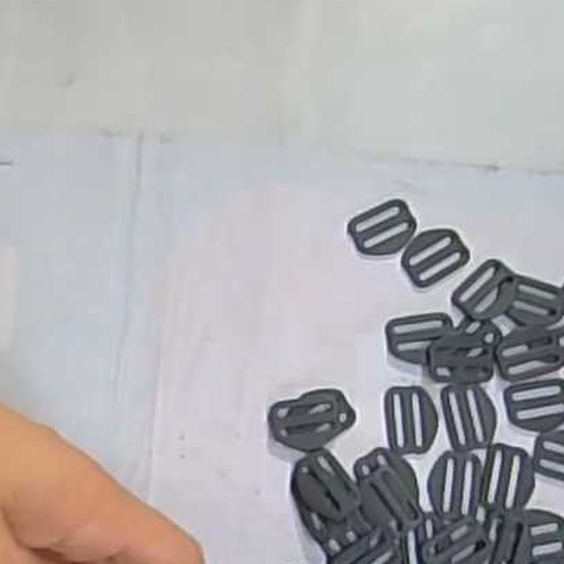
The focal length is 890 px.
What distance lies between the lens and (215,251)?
431 millimetres

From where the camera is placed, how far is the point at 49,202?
43.1cm

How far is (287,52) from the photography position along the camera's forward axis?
1.528 feet

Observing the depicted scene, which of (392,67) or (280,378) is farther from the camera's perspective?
(392,67)

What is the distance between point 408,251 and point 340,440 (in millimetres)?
100

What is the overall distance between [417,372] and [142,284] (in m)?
0.138

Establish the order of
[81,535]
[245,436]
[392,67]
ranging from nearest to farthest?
[81,535]
[245,436]
[392,67]

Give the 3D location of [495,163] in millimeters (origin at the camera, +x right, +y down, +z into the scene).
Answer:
(106, -59, 461)

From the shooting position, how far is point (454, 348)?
1.416 feet

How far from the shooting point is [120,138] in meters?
0.437

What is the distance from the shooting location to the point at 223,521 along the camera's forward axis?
40.2 cm

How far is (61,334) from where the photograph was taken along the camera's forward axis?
41.8 centimetres

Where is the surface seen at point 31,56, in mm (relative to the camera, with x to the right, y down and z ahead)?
(-125, -112, 444)

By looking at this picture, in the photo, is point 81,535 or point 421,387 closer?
point 81,535

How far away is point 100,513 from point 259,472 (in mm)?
191

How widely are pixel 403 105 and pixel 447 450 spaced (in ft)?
0.571

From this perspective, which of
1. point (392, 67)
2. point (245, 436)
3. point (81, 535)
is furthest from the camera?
point (392, 67)

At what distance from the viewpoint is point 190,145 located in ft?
1.447

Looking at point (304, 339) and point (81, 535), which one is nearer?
point (81, 535)

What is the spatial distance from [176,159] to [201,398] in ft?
0.387

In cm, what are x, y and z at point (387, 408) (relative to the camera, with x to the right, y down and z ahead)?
(5.0, 6.0, 42.4)

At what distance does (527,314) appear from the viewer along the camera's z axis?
17.31 inches

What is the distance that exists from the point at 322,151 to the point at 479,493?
183 millimetres
